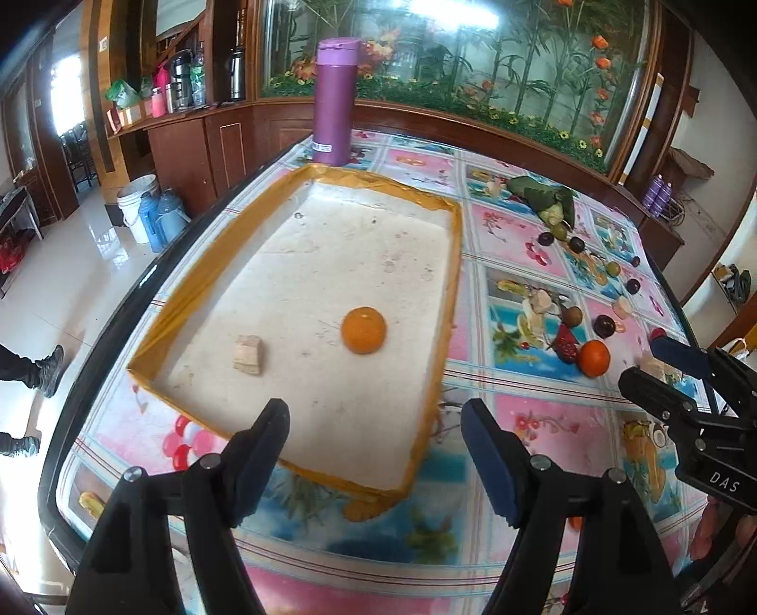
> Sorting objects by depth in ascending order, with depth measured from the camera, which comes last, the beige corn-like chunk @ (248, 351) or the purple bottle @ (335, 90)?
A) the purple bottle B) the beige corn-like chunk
A)
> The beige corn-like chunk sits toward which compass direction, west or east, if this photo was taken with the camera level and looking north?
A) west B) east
A)
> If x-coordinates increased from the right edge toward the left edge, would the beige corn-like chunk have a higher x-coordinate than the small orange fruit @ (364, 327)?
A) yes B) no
A)
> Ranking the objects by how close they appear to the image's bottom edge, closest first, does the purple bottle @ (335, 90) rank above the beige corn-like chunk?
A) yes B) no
B)
